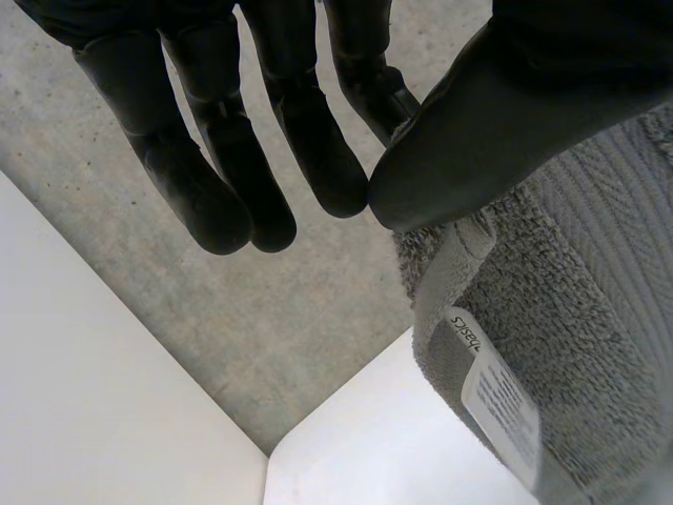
From where the camera sits, does the surface at (14, 164) lie nearer than the surface at (26, 402)?
=> no
What depth does the camera see the surface at (459, 443) at? A rough figure will do.
=> approx. 40 cm
Quick one: how much further out is the surface at (272, 452) than the surface at (183, 468)? A rough figure will do.
=> approx. 20 cm
What's the camera depth reading for the surface at (387, 465)? A rough figure will do.
=> approx. 45 cm
depth from camera for the surface at (92, 245)
A rough figure will do.
=> approx. 67 cm
